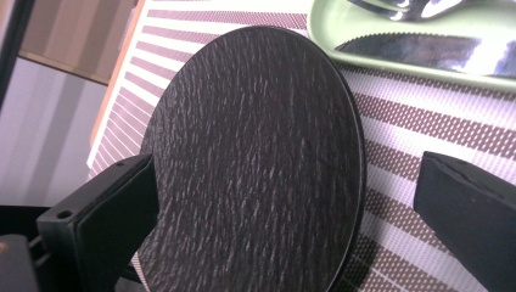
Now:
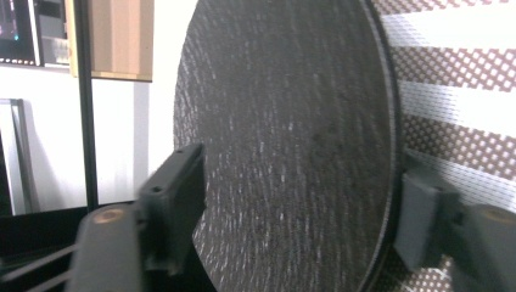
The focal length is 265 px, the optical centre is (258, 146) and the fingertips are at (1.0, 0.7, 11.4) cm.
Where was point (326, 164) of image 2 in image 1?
[300, 207]
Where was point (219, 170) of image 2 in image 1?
[185, 195]
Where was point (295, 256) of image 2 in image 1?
[256, 279]
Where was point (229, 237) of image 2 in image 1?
[184, 260]
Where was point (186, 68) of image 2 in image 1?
[173, 95]
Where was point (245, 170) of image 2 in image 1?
[216, 199]
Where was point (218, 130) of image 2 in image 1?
[193, 158]
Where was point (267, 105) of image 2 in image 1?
[251, 149]
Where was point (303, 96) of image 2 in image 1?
[288, 152]
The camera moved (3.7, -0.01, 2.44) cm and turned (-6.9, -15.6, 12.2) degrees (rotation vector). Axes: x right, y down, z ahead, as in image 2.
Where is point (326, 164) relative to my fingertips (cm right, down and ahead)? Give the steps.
Same point in image 1: (300, 207)
Lens distortion: small
With the camera's turn undone = (300, 207) rotated by (6.9, 15.6, -12.2) degrees = (387, 159)
Parallax in x = 387 - 326 = 61 px
Pixels from centre = 387 - 258 = 129 px
Depth = (focal length * move right - pixels from centre * move ahead) / parallax = (265 * 3.7 - 129 * 2.44) / 61 = (980.5 - 314.76) / 61 = 665.74 / 61 = 10.9 cm
Right of the camera = (x - centre x) * depth / focal length = (326 - 258) * 10.9 / 265 = 2.8 cm
Down from the camera = (y - centre y) * depth / focal length = (164 - 146) * 10.9 / 265 = 0.7 cm
From the fingertips = (right, down, depth) - fingertips = (2.8, 0.7, 10.9) - (1.0, 0.7, 11.4) = (1.8, 0.0, -0.5) cm
Between the fingers? yes
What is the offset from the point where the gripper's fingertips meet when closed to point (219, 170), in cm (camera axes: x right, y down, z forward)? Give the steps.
Same point in image 1: (185, 195)
Lens distortion: small
With the camera's turn undone = (185, 195) rotated by (6.9, 15.6, -12.2) degrees = (267, 168)
Parallax in x = 267 - 219 = 48 px
Pixels from centre = 267 - 258 = 9 px
Depth = (focal length * move right - pixels from centre * move ahead) / parallax = (265 * 3.7 - 9 * 2.44) / 48 = (980.5 - 21.96) / 48 = 958.54 / 48 = 20.0 cm
Right of the camera = (x - centre x) * depth / focal length = (219 - 258) * 20.0 / 265 = -2.9 cm
Down from the camera = (y - centre y) * depth / focal length = (170 - 146) * 20.0 / 265 = 1.8 cm
From the fingertips = (right, down, depth) - fingertips = (-2.9, 1.8, 20.0) - (1.0, 0.7, 11.4) = (-3.9, 1.1, 8.6) cm
Between the fingers? no
